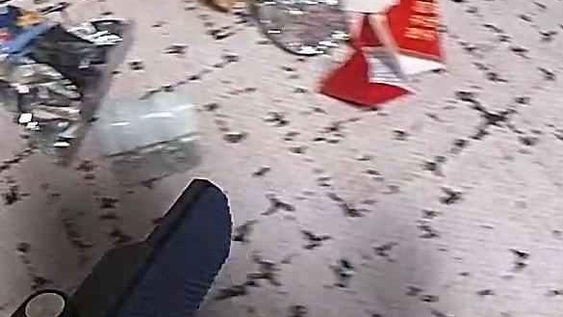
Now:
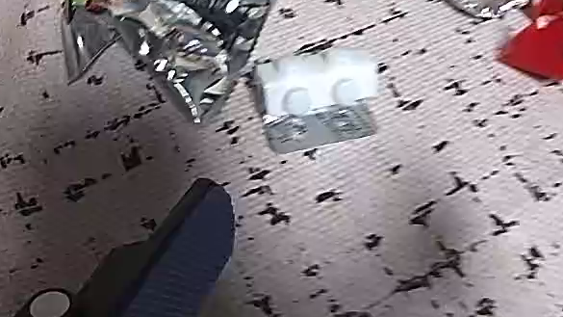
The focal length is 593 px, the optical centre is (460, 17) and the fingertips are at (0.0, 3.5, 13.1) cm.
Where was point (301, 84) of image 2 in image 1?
[132, 126]
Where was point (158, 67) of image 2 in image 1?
[24, 120]
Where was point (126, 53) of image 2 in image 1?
[8, 110]
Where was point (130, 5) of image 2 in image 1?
[2, 69]
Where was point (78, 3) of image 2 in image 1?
out of view
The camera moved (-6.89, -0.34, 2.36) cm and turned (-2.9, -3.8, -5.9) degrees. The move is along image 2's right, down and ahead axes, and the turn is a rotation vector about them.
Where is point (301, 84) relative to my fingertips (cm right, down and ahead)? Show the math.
In image 1: (132, 126)
Lens distortion: too large to triangulate
Depth ≈ 19.9 cm
Right of the camera ≈ -5.5 cm
Down from the camera ≈ 2.3 cm
From the fingertips = (right, down, depth) - fingertips = (-5.5, 2.3, 19.9) - (0.0, 3.5, 13.1) = (-5.5, -1.2, 6.8) cm
Between the fingers? no
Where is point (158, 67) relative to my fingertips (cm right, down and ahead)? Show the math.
In image 1: (24, 120)
Lens distortion: too large to triangulate
Depth ≈ 19.7 cm
Right of the camera ≈ -11.1 cm
Down from the camera ≈ 1.8 cm
From the fingertips = (right, down, depth) - fingertips = (-11.1, 1.8, 19.7) - (0.0, 3.5, 13.1) = (-11.1, -1.7, 6.6) cm
Between the fingers? no
